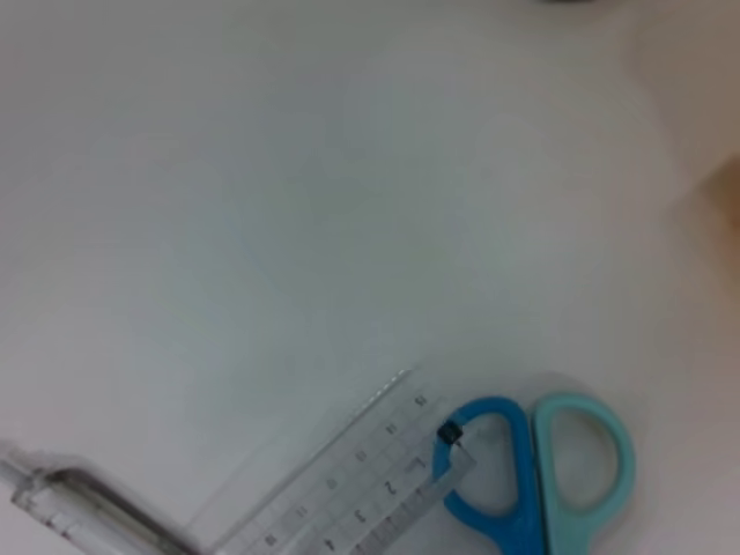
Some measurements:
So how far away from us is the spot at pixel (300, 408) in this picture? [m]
About 0.193 m.

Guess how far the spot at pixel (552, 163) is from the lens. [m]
About 0.209 m.

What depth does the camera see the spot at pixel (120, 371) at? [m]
About 0.195 m.

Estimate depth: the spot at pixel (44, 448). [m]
About 0.190 m.

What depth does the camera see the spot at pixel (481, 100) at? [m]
About 0.213 m.

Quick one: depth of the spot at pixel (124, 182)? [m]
About 0.206 m.

